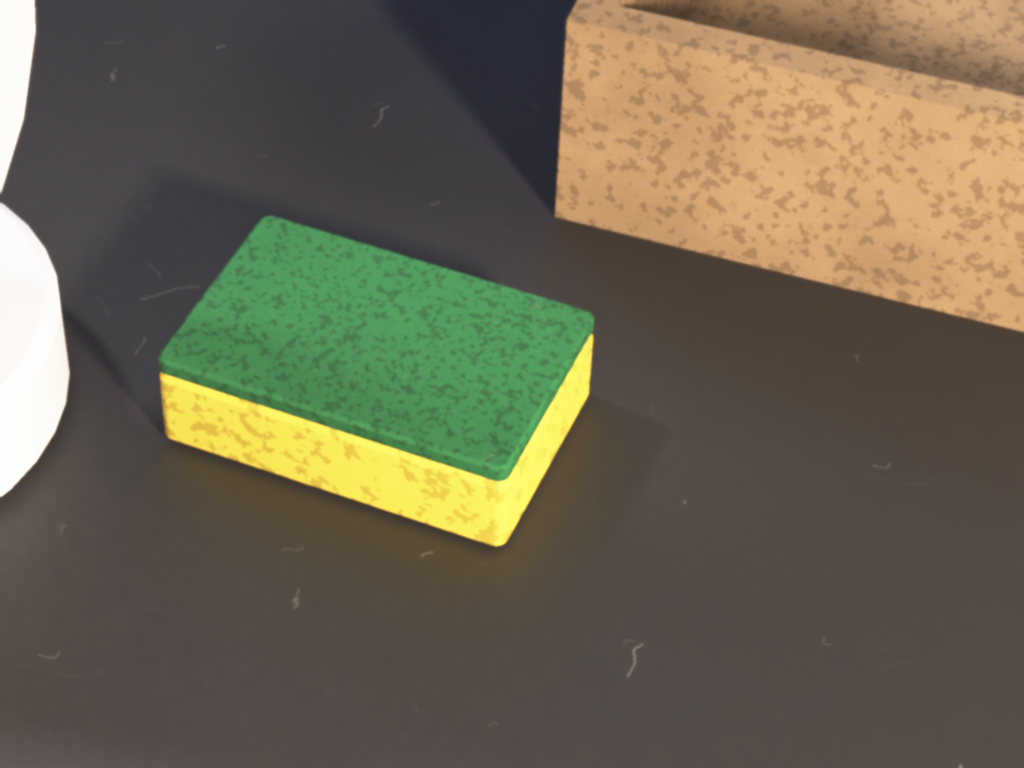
(1) What is the Euclidean distance between the spot at pixel (883, 253) and the sponge at (378, 378)? A rough figure will do.
Solution: The spot at pixel (883, 253) and the sponge at (378, 378) are 165 mm apart.
(2) What's the z-distance of the sponge at (378, 378) from the camera? A rough figure will do.
Solution: The camera sees the sponge at (378, 378) at a depth of 651 mm.
(3) Which is closer to where the photo was taken from, the spot at pixel (11, 69) or the spot at pixel (883, 253)?
Solution: In this photo, of the spot at pixel (11, 69) and the spot at pixel (883, 253), the one closer to the camera is the spot at pixel (11, 69).
